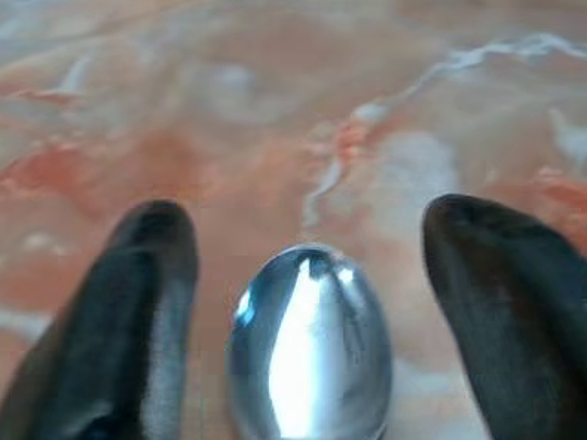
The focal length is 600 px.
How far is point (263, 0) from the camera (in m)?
0.300
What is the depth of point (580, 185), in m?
0.188
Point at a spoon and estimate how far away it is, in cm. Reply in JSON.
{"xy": [308, 360], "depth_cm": 13.1}
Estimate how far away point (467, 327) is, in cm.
8.8
